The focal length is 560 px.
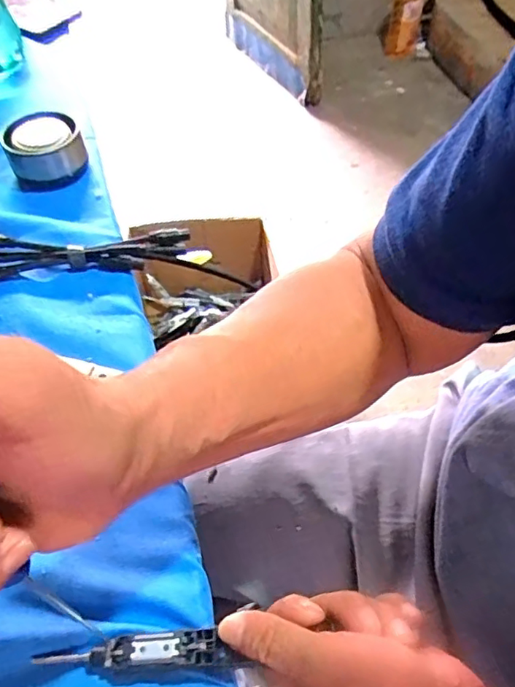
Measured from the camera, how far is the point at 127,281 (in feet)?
1.499

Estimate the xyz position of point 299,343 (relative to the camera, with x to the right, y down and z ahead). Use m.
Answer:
(0.021, 0.004, 0.281)

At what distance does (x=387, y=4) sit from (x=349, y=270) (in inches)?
75.47

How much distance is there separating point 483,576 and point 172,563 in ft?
0.603

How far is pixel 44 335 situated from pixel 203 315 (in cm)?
84.0

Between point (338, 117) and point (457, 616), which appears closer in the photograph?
point (457, 616)

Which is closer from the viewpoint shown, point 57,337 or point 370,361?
point 370,361

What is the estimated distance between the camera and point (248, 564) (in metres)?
0.443

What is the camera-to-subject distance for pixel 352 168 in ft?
5.365

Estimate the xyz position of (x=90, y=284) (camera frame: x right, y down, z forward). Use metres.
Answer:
(-0.129, -0.038, 0.454)

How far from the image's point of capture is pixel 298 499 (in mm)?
425

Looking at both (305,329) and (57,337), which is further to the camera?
(57,337)

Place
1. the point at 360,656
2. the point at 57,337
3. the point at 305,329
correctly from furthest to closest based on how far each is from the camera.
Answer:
the point at 57,337, the point at 305,329, the point at 360,656

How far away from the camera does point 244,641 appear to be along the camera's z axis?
9.77 inches

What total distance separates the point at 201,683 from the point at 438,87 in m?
1.924

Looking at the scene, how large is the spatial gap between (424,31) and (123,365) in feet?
6.372

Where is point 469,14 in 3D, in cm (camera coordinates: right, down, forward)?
(60.7, -88.9, 178.9)

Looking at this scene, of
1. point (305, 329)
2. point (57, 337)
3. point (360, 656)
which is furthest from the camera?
point (57, 337)

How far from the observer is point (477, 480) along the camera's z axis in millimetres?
324

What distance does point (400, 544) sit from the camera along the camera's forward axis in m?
0.389

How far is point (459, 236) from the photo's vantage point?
0.273 m

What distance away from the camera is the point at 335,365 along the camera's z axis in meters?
0.290

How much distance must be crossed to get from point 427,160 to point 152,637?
282 millimetres
